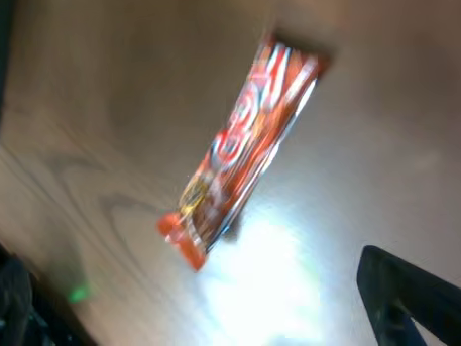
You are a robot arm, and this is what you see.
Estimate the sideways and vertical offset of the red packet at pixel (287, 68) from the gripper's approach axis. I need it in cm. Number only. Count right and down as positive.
[6.3, -4.0]

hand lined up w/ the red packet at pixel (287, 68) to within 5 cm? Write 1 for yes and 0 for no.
0

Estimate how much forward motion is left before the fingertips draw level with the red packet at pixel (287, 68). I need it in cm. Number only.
13.9

